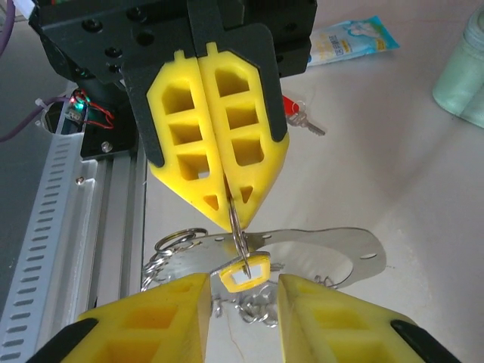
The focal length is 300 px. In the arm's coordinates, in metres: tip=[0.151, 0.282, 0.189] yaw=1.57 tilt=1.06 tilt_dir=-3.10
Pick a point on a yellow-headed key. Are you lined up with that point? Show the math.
Yellow-headed key: pixel (247, 273)
Going straight down, the gripper lands at: (258, 343)
Gap right in the image ≈ 0.000 m
Gap up in the image ≈ 0.014 m
Image right, in the arm's axes = (cos(yaw), sin(yaw)) = (cos(1.57), sin(1.57)) = (0.001, 1.000)
Image up, in the arm's axes = (-sin(yaw), cos(yaw)) = (-1.000, 0.001)
Move = gap right · image right + gap up · image up = 0.000 · (0.001, 1.000) + 0.014 · (-1.000, 0.001) = (-0.014, 0.000) m
Target = tip + move = (0.151, 0.282) + (-0.014, 0.000) = (0.137, 0.282) m
Distance to move = √((-0.014)² + 0.000²) = 0.014 m
Lined up (within 0.02 m)? 0.014 < 0.02, so yes
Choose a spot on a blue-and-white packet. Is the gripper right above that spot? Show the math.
Blue-and-white packet: pixel (352, 38)
Going straight down, the gripper lands at: (258, 343)
Gap right in the image ≈ 0.146 m
Gap up in the image ≈ 0.383 m
Image right, in the arm's axes = (cos(yaw), sin(yaw)) = (cos(1.57), sin(1.57)) = (0.001, 1.000)
Image up, in the arm's axes = (-sin(yaw), cos(yaw)) = (-1.000, 0.001)
Move = gap right · image right + gap up · image up = 0.146 · (0.001, 1.000) + 0.383 · (-1.000, 0.001) = (-0.383, 0.146) m
Target = tip + move = (0.151, 0.282) + (-0.383, 0.146) = (-0.232, 0.428) m
Distance to move = √((-0.383)² + 0.146²) = 0.410 m
Lined up (within 0.02 m)? 0.410 ≥ 0.02, so no
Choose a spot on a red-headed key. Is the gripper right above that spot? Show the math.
Red-headed key: pixel (295, 114)
Going straight down, the gripper lands at: (258, 343)
Gap right in the image ≈ 0.054 m
Gap up in the image ≈ 0.256 m
Image right, in the arm's axes = (cos(yaw), sin(yaw)) = (cos(1.57), sin(1.57)) = (0.001, 1.000)
Image up, in the arm's axes = (-sin(yaw), cos(yaw)) = (-1.000, 0.001)
Move = gap right · image right + gap up · image up = 0.054 · (0.001, 1.000) + 0.256 · (-1.000, 0.001) = (-0.256, 0.054) m
Target = tip + move = (0.151, 0.282) + (-0.256, 0.054) = (-0.105, 0.336) m
Distance to move = √((-0.256)² + 0.054²) = 0.262 m
Lined up (within 0.02 m)? 0.262 ≥ 0.02, so no
